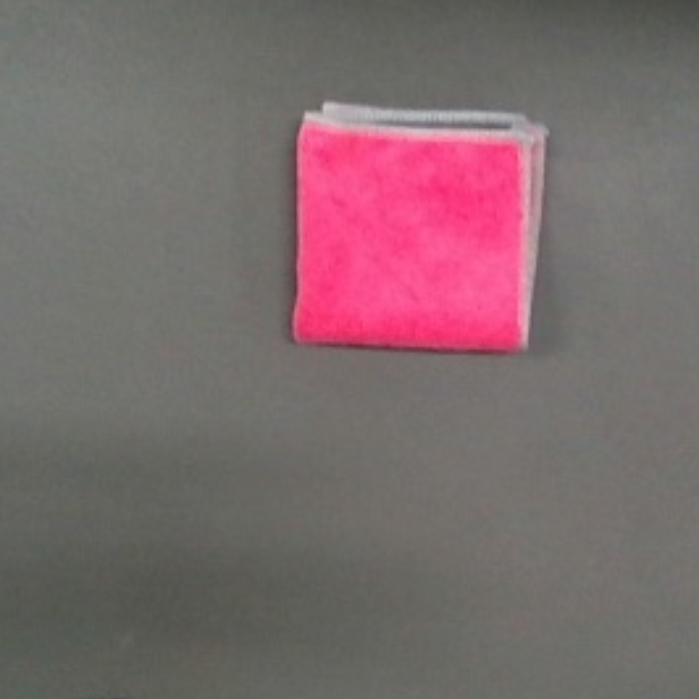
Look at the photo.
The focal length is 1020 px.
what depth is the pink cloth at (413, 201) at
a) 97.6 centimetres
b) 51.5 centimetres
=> b
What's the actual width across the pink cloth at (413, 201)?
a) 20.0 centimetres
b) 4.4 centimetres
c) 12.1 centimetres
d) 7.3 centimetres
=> c
